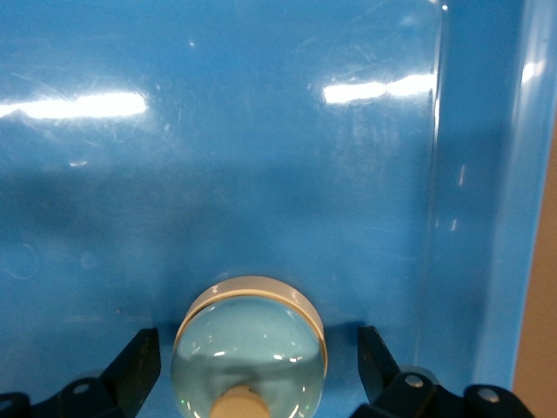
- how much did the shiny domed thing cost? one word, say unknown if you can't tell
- unknown
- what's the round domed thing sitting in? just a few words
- a blue tray
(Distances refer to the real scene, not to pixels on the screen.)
- How long would a straight line from the point at (13, 168) to the point at (231, 113) be? Use a full sentence.
- The Euclidean distance from the point at (13, 168) to the point at (231, 113) measures 9.2 cm.
- In terms of distance from the camera, does the point at (469, 396) exceed the pale blue domed bell at (251, 344)? Answer yes or no.
- no
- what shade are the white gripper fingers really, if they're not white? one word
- black
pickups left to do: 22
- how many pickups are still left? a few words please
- 22 pickups
